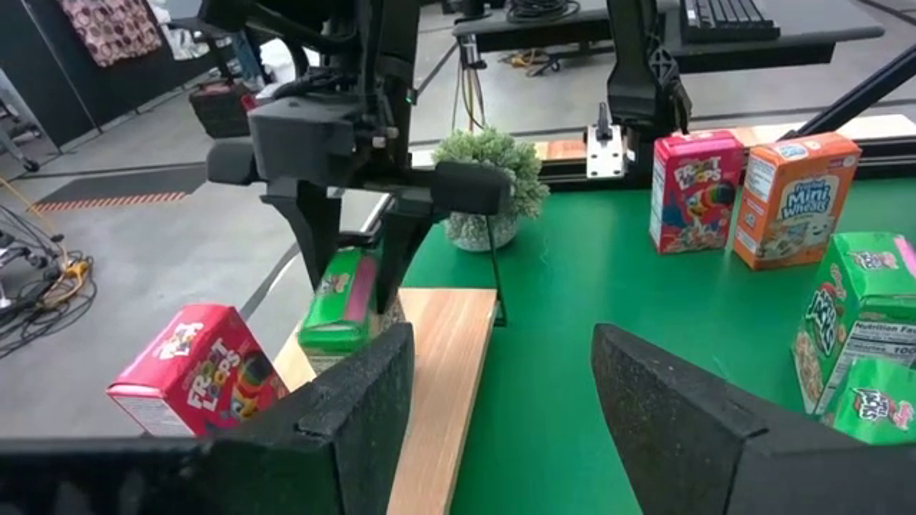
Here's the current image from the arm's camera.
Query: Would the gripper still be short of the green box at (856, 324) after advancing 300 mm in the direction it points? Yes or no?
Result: no
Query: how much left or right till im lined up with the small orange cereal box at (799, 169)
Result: 287 mm right
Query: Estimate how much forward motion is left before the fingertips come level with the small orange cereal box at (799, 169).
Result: 314 mm
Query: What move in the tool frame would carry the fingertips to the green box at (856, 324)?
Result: 231 mm right, then 76 mm down, then 155 mm forward
